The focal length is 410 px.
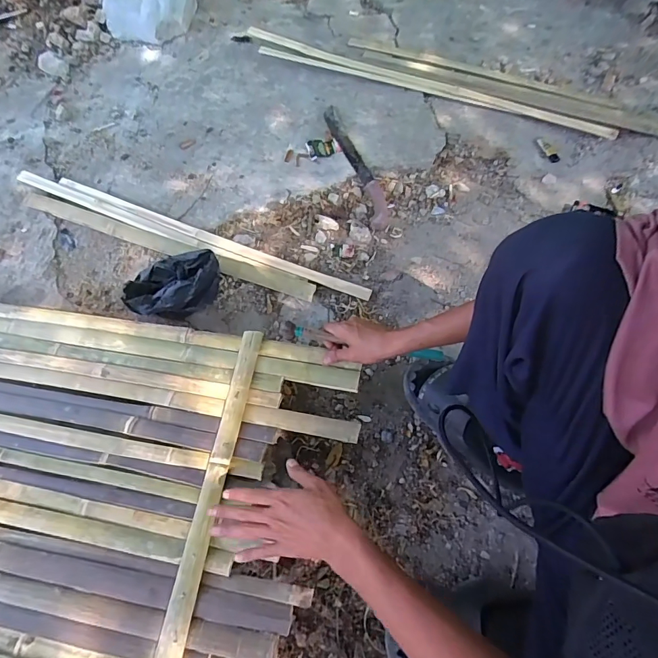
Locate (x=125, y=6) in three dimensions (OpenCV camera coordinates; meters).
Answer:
(-0.633, -1.007, 1.289)

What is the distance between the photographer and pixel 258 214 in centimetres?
99.9

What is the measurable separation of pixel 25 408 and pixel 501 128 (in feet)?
4.085

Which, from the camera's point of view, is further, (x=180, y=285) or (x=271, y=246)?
(x=271, y=246)

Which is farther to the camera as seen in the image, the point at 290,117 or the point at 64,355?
the point at 290,117

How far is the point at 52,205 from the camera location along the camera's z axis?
1029mm

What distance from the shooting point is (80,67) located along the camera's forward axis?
1.301 meters

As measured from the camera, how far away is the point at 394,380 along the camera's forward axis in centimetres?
82.0

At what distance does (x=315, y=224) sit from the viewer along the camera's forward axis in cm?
98.9

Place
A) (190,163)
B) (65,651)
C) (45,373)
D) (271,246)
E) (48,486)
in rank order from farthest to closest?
1. (190,163)
2. (271,246)
3. (45,373)
4. (48,486)
5. (65,651)

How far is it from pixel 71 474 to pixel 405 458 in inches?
22.32

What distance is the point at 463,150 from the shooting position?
106.7 cm

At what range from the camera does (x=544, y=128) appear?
3.570 feet

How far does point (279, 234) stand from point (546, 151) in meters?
0.724

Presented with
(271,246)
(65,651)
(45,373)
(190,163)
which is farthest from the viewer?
(190,163)

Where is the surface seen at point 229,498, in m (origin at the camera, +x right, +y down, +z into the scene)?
(-0.139, 0.236, 0.575)

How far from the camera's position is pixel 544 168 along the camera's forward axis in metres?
1.044

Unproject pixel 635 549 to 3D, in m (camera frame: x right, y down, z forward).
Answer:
(0.221, 0.159, 0.298)

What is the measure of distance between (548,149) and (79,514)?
1.281 metres

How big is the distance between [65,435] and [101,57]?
1.259 m

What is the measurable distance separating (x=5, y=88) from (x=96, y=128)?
36.8 cm

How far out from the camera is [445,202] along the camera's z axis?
1.007 metres

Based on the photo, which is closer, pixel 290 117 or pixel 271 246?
pixel 271 246
